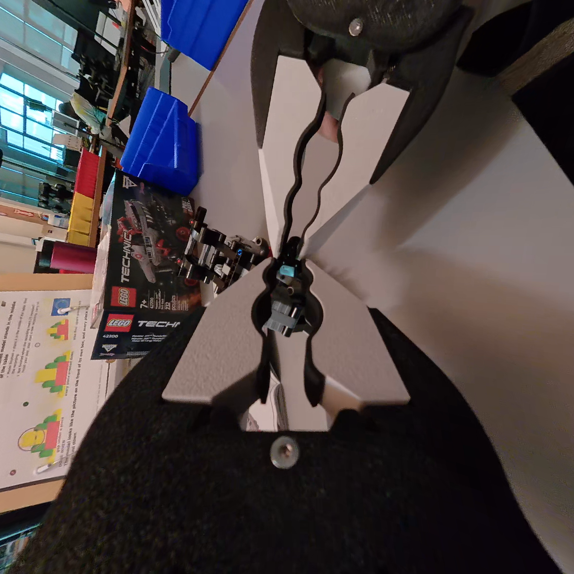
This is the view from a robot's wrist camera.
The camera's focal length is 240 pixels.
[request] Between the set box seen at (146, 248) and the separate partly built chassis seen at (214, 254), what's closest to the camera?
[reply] the separate partly built chassis
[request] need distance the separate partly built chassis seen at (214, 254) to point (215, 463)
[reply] roughly 22.5 centimetres
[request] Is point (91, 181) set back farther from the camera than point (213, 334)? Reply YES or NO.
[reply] YES
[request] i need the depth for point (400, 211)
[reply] roughly 19.9 centimetres
